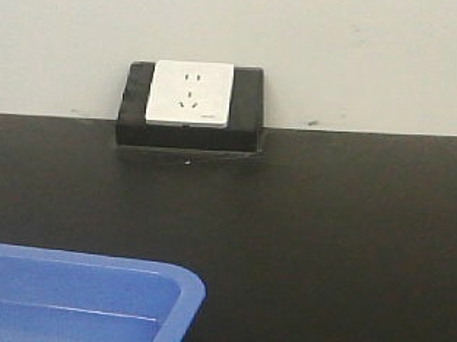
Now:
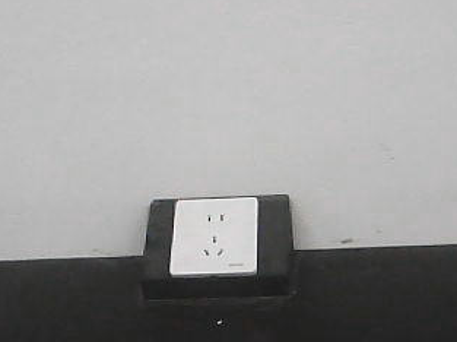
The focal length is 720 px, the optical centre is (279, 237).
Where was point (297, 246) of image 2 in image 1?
[266, 122]
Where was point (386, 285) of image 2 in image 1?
[345, 152]
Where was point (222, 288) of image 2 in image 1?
[193, 139]
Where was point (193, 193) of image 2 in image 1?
[173, 57]
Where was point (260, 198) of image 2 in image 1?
[236, 67]
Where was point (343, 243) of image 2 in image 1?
[310, 125]
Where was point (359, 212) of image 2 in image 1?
[327, 94]
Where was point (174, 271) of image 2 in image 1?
[149, 117]
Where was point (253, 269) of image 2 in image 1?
[223, 121]
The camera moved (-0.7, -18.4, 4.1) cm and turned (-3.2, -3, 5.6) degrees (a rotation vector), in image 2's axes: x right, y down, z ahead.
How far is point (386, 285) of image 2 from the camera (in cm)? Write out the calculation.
Same point in image 1: (345, 152)
Lens distortion: small
With the camera's turn undone = (345, 152) rotated by (3.2, 3, -5.6) degrees = (373, 102)
Disparity in y = 102 − 285 = -183 px
Pixels from centre = 102 − 237 = -135 px
Depth = (focal length × move down − pixels from centre × move ahead) / disparity = (720 × (-18.4) − (-135) × 4.1) / (-183) = (-13248 − (-553.5)) / (-183) = -12694.5 / (-183) = 69.4 cm
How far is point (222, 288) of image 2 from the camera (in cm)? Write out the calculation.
Same point in image 1: (193, 139)
Lens distortion: small
With the camera's turn undone = (193, 139) rotated by (3.2, 3, -5.6) degrees = (219, 105)
Disparity in y = 105 − 288 = -183 px
Pixels from centre = 105 − 237 = -132 px
Depth = (focal length × move down − pixels from centre × move ahead) / disparity = (720 × (-18.4) − (-132) × 4.1) / (-183) = (-13248 − (-541.2)) / (-183) = -12706.8 / (-183) = 69.4 cm
